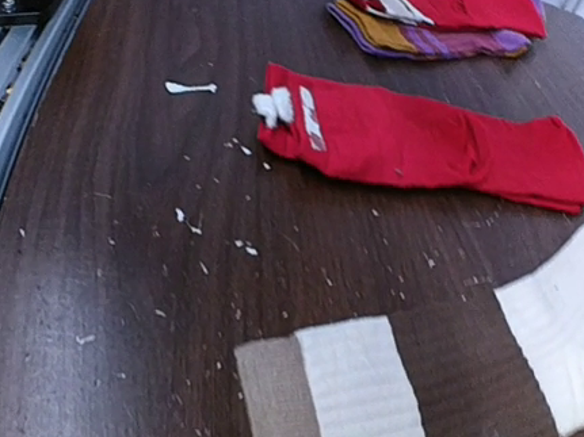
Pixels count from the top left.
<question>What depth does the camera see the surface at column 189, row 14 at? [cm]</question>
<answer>Somewhere near 33.9cm.</answer>
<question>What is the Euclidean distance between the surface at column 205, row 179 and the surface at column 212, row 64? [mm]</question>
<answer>Close to 107mm.</answer>
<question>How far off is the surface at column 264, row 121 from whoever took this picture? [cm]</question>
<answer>25.2cm, roughly.</answer>
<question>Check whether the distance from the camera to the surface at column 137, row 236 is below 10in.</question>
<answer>Yes</answer>
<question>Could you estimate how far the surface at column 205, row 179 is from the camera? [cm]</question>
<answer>23.3cm from the camera.</answer>
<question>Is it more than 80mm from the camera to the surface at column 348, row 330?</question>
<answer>Yes</answer>
